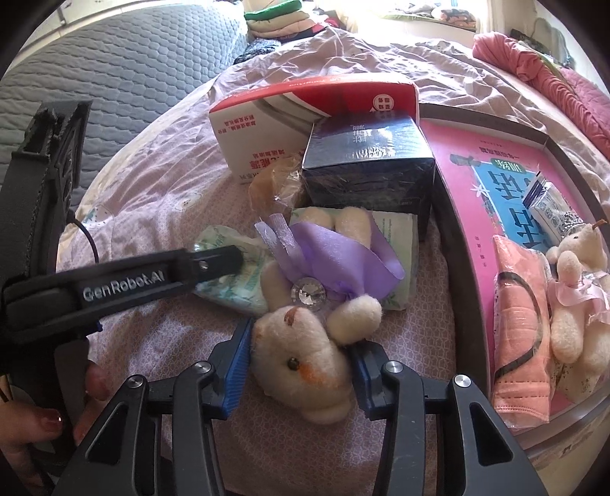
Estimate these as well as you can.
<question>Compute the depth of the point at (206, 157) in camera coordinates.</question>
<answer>271 mm</answer>
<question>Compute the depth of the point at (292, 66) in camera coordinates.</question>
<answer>415 mm</answer>
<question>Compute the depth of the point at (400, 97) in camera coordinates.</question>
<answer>133 mm</answer>
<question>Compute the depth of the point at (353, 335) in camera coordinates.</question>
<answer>90 mm</answer>
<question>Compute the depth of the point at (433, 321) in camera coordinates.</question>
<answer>115 mm</answer>
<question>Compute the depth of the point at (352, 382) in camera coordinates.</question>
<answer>89 mm</answer>
